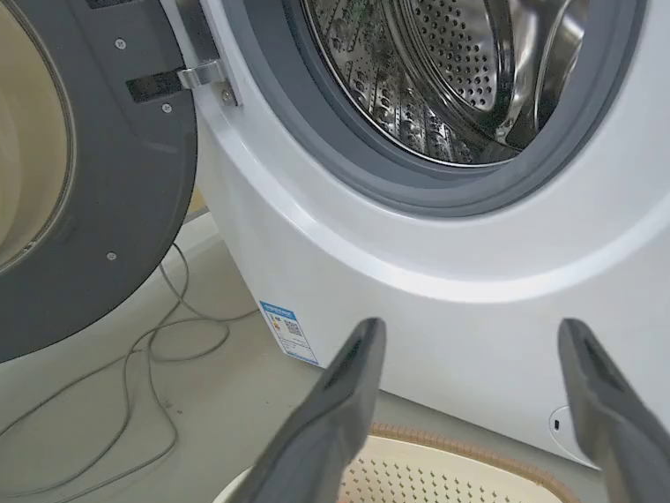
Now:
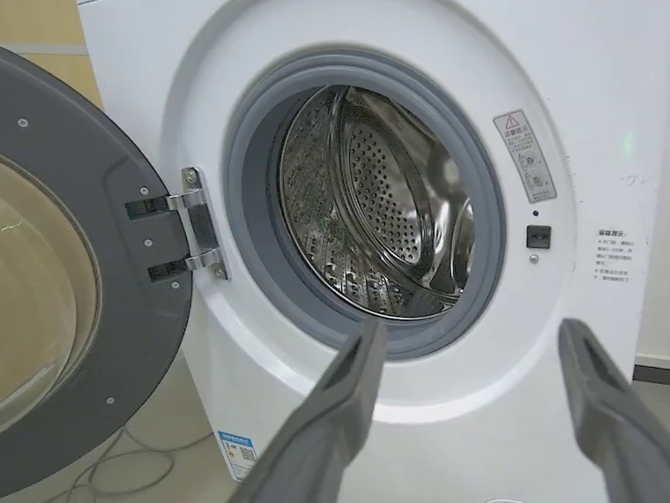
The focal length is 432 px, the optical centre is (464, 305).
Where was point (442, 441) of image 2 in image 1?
[514, 329]
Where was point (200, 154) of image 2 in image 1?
out of view
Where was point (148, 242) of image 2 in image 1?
[120, 43]
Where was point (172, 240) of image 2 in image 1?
[154, 41]
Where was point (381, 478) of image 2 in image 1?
[437, 367]
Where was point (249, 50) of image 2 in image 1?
out of view
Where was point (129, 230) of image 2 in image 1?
[91, 24]
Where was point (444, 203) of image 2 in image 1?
[531, 16]
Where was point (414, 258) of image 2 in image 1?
[487, 103]
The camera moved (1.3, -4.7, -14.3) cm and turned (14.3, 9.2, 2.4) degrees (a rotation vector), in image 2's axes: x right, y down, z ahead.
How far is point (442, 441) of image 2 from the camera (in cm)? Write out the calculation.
Same point in image 1: (514, 329)
Lens distortion: small
Without the rotation = (514, 329) rotated by (-14.3, -9.2, -2.4) degrees = (448, 440)
Shift in x = 448 - 442 = 6 px, too small to triangulate
Depth: about 53.1 cm
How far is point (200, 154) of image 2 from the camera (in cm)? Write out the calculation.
Same point in image 1: out of view, so can't triangulate
Depth: about 48.9 cm
